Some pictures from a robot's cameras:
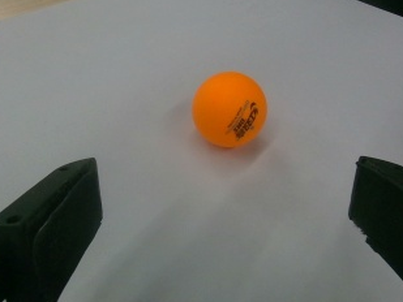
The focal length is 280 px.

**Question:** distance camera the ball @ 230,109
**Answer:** 0.136 m, roughly.

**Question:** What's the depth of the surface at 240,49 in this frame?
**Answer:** The camera is 0.228 m from the surface at 240,49.

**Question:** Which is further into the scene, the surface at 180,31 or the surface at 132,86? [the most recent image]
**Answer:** Looks like the surface at 180,31.

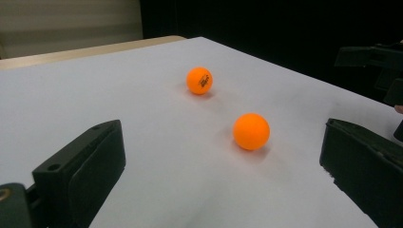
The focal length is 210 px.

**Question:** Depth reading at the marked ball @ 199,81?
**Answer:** The depth is 0.296 m.

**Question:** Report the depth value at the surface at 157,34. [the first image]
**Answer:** Around 0.234 m.

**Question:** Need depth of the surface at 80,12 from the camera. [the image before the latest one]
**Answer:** Depth: 0.246 m.

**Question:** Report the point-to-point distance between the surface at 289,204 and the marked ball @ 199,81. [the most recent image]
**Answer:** About 0.190 m, straight-line.

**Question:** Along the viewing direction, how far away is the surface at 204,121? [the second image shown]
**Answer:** I'd say 0.267 m.

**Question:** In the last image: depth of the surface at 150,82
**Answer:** Close to 0.334 m.

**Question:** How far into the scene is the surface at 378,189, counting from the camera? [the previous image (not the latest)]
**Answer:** About 0.072 m.

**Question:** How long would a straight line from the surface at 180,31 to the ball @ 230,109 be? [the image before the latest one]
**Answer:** About 0.135 m.

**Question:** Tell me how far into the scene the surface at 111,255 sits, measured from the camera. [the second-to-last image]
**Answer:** I'd estimate 0.122 m.

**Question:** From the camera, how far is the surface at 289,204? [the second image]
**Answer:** That's 0.183 m.

